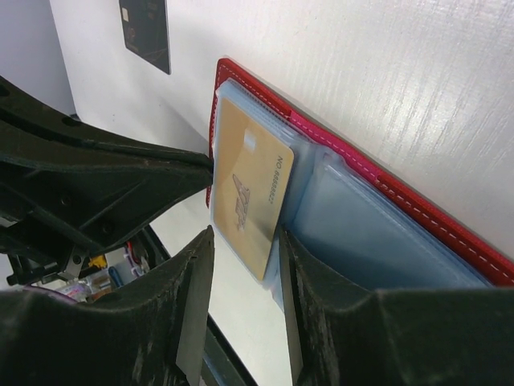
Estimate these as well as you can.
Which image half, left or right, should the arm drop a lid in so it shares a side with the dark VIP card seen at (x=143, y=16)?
left
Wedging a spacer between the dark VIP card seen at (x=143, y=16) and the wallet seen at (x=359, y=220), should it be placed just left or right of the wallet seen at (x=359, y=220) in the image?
left
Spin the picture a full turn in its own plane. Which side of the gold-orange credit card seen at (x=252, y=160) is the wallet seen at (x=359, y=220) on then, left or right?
right
